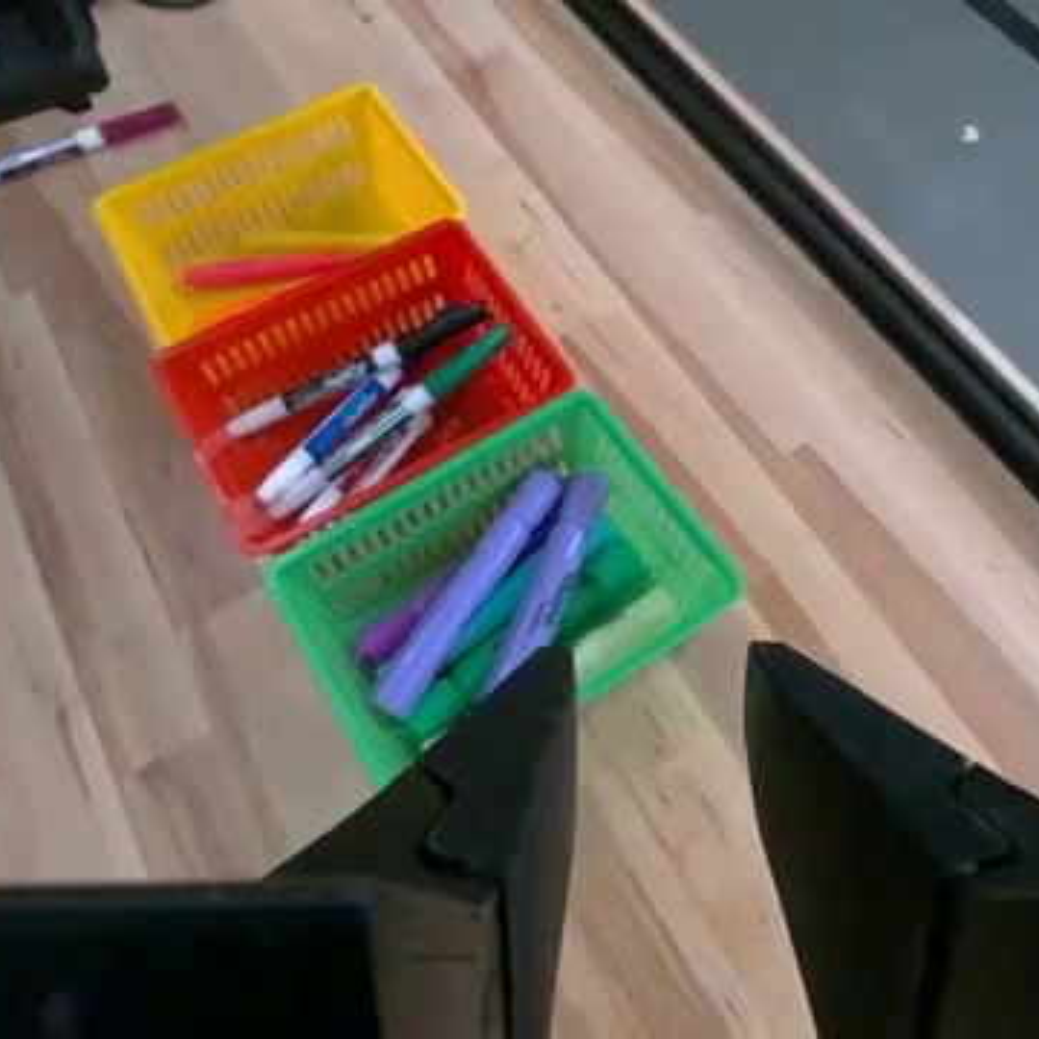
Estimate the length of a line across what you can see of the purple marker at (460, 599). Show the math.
True size ≈ 11.8 cm
Opposite edges: (384, 711), (548, 474)
Size in the image = √((548 - 384)² + (711 - 474)²) = 288 px
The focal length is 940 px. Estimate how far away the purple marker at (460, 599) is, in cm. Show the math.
Distance = focal length × true size / size in the image = 940 × 11.8 / 288 = 38.5 cm
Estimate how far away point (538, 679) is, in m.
0.094
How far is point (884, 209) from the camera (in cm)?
165.7
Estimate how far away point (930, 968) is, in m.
0.062
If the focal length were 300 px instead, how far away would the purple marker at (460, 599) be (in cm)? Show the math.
Distance = focal length × true size / size in the image = 300 × 11.8 / 288 = 12.3 cm
